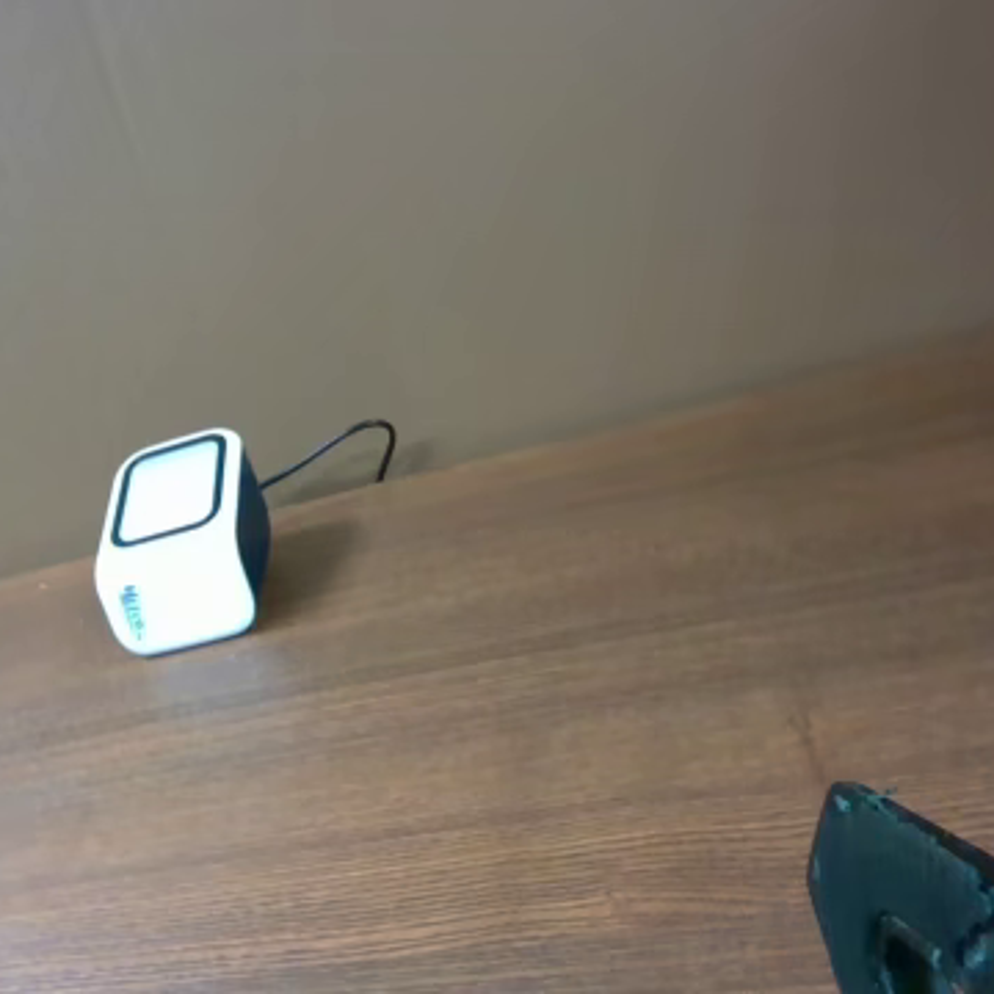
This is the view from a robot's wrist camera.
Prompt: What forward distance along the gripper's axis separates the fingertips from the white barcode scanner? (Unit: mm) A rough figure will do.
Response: 379 mm

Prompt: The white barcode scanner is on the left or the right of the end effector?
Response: Left

